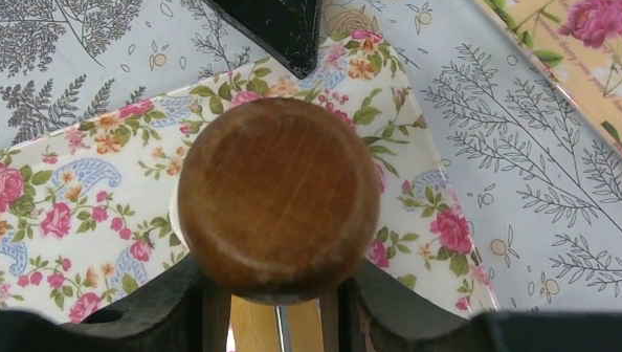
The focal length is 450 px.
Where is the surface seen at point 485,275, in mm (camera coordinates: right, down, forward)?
(87, 50, 234)

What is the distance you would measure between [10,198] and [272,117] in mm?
231

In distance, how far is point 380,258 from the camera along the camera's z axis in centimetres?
24.5

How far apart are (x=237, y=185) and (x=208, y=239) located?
1.1 cm

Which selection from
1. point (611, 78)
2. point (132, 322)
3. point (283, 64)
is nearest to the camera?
point (132, 322)

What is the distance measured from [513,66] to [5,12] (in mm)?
308

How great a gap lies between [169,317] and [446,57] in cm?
23.7

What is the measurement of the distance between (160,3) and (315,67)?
0.105 metres

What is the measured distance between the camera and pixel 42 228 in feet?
0.801

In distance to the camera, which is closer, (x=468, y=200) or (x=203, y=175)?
(x=203, y=175)

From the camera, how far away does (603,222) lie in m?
0.254

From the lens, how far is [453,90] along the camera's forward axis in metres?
0.264

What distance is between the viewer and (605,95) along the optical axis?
0.860ft

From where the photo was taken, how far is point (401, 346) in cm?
4.5

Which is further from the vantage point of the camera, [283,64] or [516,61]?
[516,61]

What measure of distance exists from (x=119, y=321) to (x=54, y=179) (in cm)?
21.4

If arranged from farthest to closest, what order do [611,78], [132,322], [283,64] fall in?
[611,78]
[283,64]
[132,322]

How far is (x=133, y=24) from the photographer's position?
26.7 cm

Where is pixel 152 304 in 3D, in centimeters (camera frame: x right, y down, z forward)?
(-2.9, 2.4, 8.1)

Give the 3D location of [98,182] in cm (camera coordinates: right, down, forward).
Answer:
(-12.1, 0.4, 24.9)

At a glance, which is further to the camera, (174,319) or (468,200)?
(468,200)

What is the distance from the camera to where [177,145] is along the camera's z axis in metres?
0.253

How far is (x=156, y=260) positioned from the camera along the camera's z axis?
24.3 centimetres
